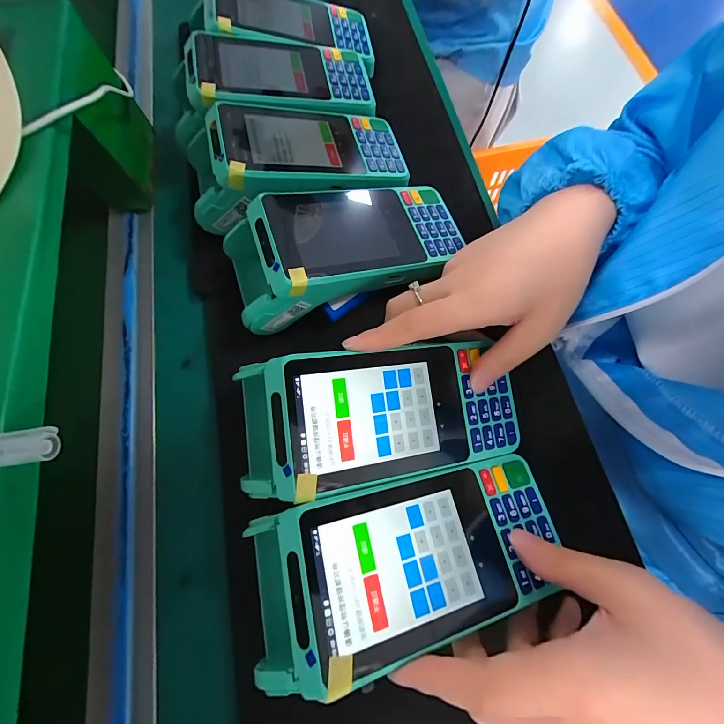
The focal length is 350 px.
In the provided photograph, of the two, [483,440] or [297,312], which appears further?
[297,312]

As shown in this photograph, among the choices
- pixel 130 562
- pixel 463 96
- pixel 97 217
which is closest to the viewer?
pixel 130 562

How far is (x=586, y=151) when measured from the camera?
19.6 cm

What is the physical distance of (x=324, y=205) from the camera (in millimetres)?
240

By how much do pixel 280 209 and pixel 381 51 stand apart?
245mm

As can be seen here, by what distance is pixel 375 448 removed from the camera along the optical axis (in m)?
0.196

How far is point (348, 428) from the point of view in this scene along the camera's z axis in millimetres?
193

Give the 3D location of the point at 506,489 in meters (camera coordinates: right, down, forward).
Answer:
(0.085, 0.074, 0.205)

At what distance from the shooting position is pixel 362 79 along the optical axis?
0.295 metres

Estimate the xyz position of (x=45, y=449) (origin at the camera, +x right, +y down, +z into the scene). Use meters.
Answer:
(-0.128, 0.035, 0.150)

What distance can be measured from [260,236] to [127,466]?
0.604ft

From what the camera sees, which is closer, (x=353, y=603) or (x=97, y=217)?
(x=353, y=603)

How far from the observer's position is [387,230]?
0.248 m

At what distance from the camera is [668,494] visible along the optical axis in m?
0.198

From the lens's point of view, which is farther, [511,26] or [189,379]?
[511,26]

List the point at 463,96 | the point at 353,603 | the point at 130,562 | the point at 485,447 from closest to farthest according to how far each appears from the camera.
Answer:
1. the point at 353,603
2. the point at 485,447
3. the point at 130,562
4. the point at 463,96

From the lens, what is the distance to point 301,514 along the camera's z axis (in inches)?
6.93

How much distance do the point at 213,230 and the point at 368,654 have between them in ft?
0.935

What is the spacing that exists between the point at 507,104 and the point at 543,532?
2.600 ft

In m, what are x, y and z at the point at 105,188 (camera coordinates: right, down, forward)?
(-0.211, -0.143, 0.291)

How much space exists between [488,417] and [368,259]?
12.9 centimetres

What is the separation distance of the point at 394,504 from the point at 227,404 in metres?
0.142

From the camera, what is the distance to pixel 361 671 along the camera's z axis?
0.155 meters
